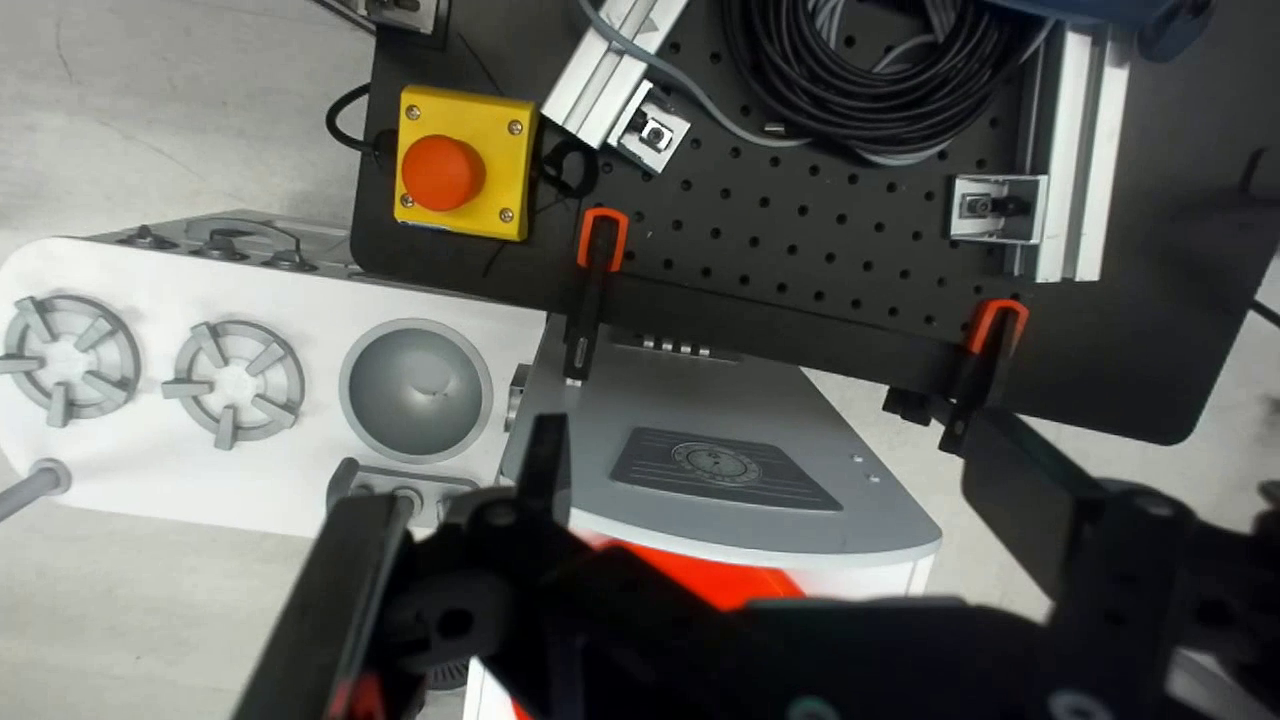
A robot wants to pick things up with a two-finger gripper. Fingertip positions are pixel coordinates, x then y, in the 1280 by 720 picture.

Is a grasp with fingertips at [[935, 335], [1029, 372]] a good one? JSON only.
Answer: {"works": true}

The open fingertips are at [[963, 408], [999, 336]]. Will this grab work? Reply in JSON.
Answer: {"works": false, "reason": "too_narrow"}

